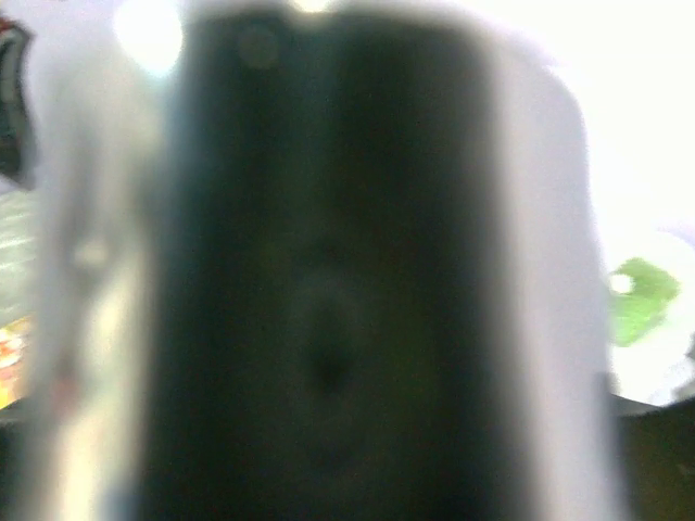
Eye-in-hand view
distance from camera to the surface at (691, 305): 32.3 cm
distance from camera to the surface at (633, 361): 30.3 cm
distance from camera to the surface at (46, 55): 59.5 cm
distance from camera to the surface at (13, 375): 41.4 cm
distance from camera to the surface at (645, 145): 45.2 cm
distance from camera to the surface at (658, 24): 39.8 cm
